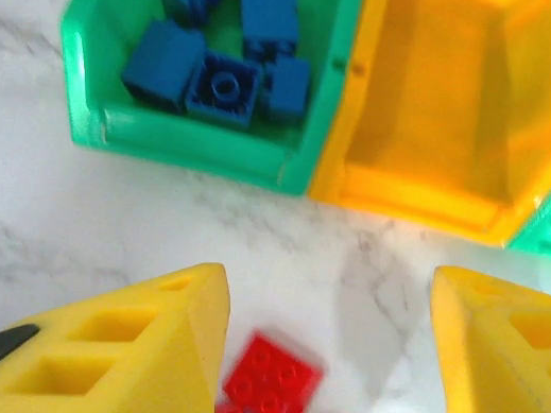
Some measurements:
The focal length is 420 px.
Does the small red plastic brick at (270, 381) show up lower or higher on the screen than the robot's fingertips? lower
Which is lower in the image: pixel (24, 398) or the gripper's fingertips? pixel (24, 398)
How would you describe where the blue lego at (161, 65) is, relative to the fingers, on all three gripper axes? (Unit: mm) left: 90, up: 7, forward: 142
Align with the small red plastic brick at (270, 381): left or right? left
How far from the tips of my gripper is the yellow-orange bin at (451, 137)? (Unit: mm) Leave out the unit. 206
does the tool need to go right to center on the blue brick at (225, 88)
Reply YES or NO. NO
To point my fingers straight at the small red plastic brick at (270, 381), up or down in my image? down
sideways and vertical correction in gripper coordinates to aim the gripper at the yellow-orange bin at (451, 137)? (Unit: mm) right: 80, down: 54
